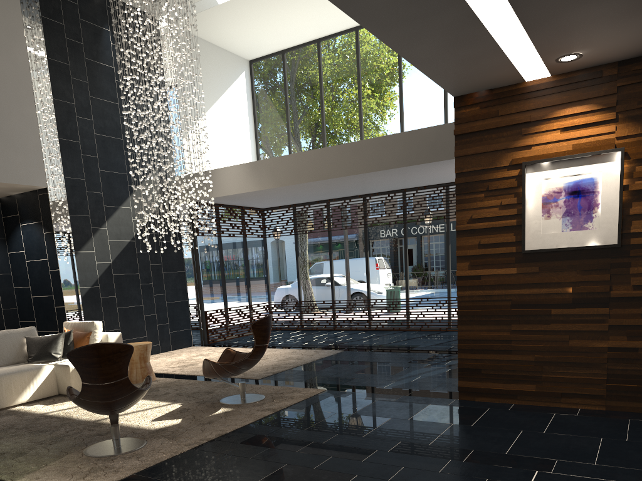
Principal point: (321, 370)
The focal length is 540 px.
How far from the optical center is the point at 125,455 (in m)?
4.27

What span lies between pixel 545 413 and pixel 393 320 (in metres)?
6.66

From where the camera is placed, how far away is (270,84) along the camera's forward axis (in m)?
11.7

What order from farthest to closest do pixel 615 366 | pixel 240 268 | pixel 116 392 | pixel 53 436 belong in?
pixel 240 268
pixel 53 436
pixel 615 366
pixel 116 392

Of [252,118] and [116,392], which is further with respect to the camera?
[252,118]

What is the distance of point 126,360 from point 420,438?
235cm

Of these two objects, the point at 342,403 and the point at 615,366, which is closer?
the point at 615,366

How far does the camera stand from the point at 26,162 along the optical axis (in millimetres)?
7732

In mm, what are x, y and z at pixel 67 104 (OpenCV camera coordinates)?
(-3862, -4045, 8233)

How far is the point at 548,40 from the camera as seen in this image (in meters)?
3.70

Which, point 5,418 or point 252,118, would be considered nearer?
point 5,418

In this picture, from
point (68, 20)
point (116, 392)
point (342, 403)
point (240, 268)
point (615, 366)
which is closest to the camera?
point (116, 392)

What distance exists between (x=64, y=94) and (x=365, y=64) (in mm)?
5591

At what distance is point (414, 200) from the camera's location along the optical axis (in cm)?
1056

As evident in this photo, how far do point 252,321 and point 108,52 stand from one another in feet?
18.5

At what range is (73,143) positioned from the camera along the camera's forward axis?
27.4 feet

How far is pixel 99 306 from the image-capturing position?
8871mm

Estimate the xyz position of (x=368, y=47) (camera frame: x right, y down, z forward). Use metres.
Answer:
(0.92, -6.25, 10.46)

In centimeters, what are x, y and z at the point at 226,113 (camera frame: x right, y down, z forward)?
(-198, -536, 1126)

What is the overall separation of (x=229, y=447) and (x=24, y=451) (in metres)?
1.76

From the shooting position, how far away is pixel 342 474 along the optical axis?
3.61 metres

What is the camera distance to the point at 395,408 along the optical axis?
17.0ft

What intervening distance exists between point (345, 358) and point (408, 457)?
445cm
